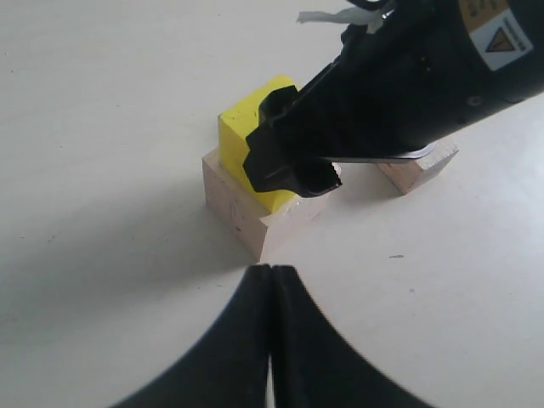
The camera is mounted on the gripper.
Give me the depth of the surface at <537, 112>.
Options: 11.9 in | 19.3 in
19.3 in
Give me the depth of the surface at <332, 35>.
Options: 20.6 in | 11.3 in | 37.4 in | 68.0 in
20.6 in
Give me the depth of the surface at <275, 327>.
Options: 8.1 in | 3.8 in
3.8 in
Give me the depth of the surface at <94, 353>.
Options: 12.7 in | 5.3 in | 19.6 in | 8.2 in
12.7 in
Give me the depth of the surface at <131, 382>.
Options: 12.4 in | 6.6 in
12.4 in
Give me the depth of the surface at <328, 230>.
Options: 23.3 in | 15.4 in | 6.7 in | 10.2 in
15.4 in
